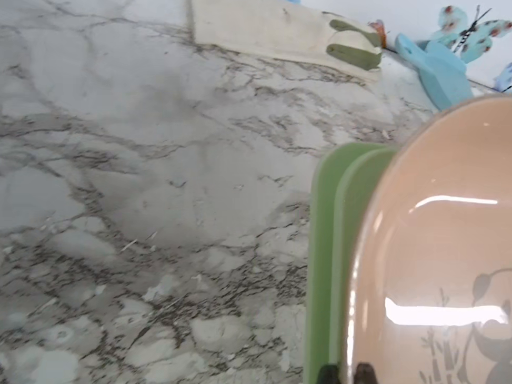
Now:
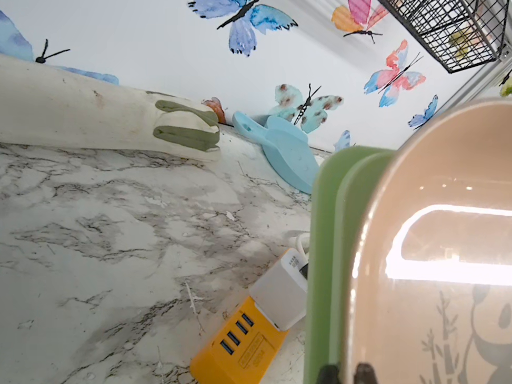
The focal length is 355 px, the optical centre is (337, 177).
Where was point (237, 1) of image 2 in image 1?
out of view
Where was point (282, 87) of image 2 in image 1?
[448, 9]
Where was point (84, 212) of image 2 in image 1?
[275, 111]
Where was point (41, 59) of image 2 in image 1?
out of view
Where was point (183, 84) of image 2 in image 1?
[352, 5]
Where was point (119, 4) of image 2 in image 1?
out of view
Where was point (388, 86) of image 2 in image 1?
out of view
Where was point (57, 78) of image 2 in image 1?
out of view
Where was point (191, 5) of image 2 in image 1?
out of view
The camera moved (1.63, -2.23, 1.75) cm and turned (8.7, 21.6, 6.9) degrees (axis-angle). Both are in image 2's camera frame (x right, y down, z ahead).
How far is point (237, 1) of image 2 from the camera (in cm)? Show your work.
Same point in image 1: out of view, so can't triangulate
Depth by eye: about 42.7 cm
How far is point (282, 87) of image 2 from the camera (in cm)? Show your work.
Same point in image 1: (448, 9)
Lens distortion: small, but non-square pixels can throw off triangulation
Depth by eye: about 56.1 cm
